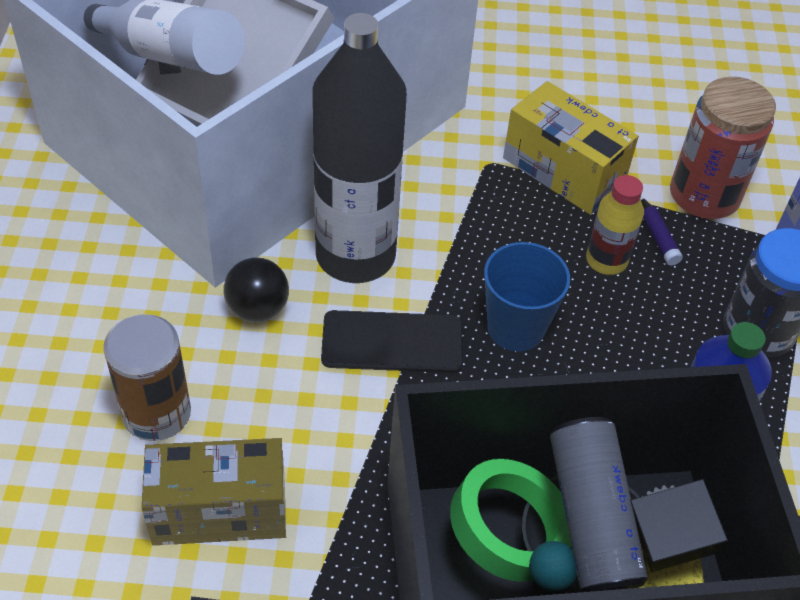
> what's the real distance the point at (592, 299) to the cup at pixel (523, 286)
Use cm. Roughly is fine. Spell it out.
Nine centimetres
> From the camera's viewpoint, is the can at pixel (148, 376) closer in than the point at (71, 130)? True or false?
True
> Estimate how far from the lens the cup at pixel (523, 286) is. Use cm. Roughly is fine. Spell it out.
One hundred twenty centimetres
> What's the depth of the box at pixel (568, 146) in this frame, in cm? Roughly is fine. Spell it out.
One hundred twenty-six centimetres
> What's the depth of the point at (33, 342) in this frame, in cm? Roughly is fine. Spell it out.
One hundred seventeen centimetres
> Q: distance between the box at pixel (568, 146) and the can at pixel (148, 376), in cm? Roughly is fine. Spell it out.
Fifty-three centimetres
